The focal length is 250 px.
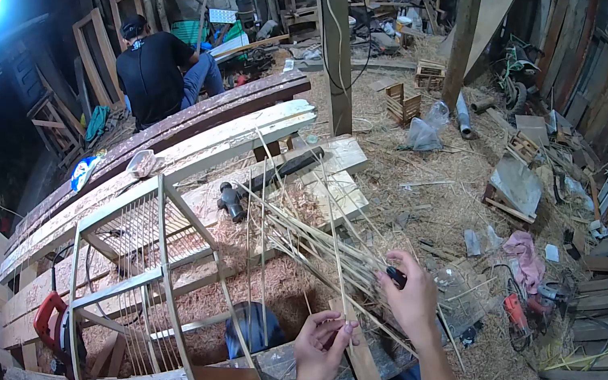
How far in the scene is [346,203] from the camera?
537 mm

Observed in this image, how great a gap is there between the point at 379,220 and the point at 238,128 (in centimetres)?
72.1

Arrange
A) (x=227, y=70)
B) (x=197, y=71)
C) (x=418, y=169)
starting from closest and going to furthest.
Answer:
(x=418, y=169) < (x=197, y=71) < (x=227, y=70)

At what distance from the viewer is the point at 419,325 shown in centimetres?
27.9

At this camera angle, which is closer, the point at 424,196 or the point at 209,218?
the point at 209,218

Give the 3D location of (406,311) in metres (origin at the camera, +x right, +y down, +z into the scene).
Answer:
(0.144, 0.171, 0.299)

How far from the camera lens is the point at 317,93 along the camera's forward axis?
6.013 ft

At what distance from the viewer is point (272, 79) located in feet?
2.877

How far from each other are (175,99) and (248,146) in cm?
88.7

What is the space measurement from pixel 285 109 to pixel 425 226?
31.17 inches

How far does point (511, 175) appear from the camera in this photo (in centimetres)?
94.3

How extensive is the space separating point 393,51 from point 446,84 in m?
1.183

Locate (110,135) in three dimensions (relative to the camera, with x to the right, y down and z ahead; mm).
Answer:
(-2207, -626, 2137)

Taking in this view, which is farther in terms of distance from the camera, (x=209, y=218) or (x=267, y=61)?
(x=267, y=61)

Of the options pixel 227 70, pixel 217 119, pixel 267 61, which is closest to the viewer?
pixel 217 119

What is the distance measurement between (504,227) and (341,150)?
3.203 ft

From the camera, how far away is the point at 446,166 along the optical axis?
1.248 metres

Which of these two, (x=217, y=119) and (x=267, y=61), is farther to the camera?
(x=267, y=61)

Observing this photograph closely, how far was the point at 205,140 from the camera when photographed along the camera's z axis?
0.721 meters

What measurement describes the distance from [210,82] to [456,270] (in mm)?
1849

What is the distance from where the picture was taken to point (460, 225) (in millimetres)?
1015

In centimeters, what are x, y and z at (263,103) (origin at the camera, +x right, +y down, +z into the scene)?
(-15.2, -31.7, 86.5)

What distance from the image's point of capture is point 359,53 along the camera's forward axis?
208.6cm
